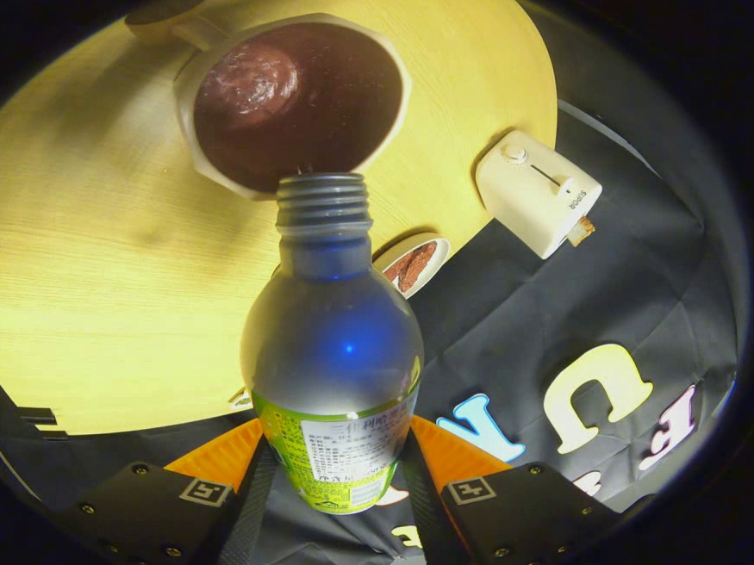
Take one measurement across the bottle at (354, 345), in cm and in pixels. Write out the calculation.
True size ≈ 5.9 cm
Opposite edges: (244, 326), (421, 357)
Apparent size = sqrt((421 - 244)^2 + (357 - 326)^2) = 180 px
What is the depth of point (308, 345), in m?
0.08
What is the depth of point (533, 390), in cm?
55.8
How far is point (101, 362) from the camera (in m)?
0.26
